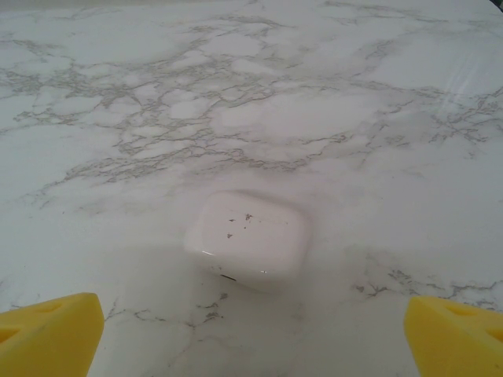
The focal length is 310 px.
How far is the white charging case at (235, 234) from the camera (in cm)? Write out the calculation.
Actual size ≈ 5.7 cm
Opposite edges: (195, 220), (303, 258)
Size in pixels = √((303 - 195)² + (258 - 220)²) = 114 px
Distance from the camera = focal length × actual size / size in pixels = 310 × 5.7 / 114 = 15.5 cm
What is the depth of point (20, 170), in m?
0.21
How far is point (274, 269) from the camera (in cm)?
14.4
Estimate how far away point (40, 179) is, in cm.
20.3
